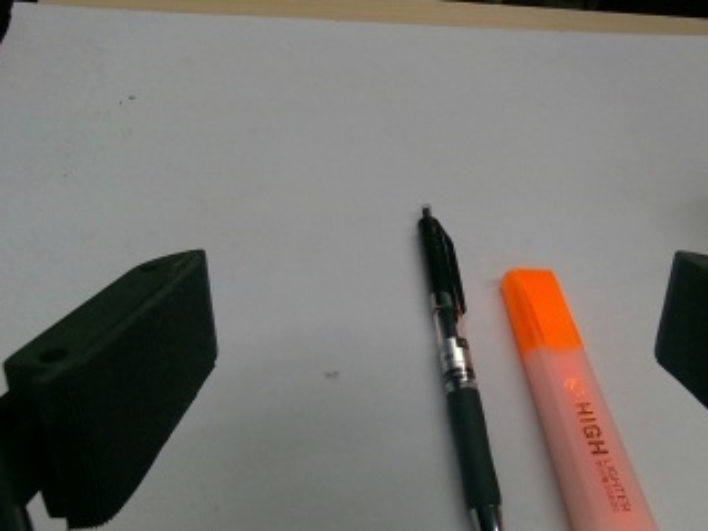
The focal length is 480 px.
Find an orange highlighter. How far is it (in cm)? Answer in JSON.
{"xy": [571, 408], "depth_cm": 17.1}
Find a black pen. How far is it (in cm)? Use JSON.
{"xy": [456, 366], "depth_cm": 17.7}
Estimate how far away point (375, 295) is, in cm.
20.1
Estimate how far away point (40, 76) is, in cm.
25.0
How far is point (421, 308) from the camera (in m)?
0.202
